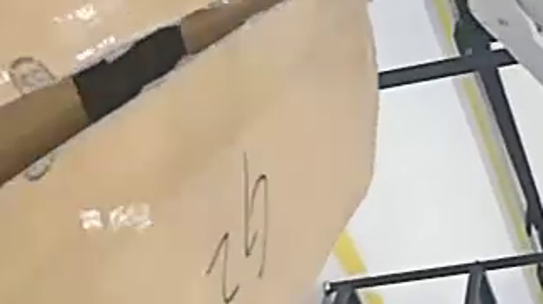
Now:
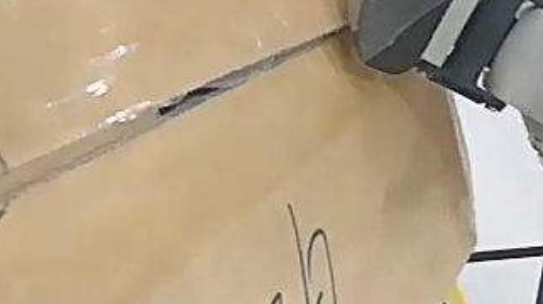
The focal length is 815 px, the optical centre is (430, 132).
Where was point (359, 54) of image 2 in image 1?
moved
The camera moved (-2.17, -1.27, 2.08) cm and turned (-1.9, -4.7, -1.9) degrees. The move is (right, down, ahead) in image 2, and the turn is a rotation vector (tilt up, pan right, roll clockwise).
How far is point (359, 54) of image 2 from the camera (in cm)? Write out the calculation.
Same point in image 1: it moved, so can't triangulate
Depth ≈ 27.3 cm
